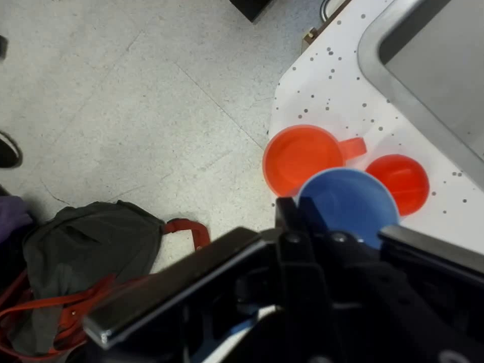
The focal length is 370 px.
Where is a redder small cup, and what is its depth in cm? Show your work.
Location: (401, 184)
Opposite edges: (384, 155), (422, 205)
Size in pixels = sqrt((422 - 384)**2 + (205 - 155)**2) = 63 px
Physical size ~ 4.5 cm
Depth = focal length * physical size / size in pixels = 370 * 4.5 / 63 = 26.4 cm
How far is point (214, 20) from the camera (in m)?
0.813
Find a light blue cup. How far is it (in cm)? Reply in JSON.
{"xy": [352, 196], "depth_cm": 19.6}
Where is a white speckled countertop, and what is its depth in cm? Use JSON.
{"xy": [474, 216], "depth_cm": 29.0}
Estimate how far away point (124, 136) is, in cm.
90.1
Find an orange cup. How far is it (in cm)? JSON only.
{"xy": [297, 157], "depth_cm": 27.5}
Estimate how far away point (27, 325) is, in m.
0.663
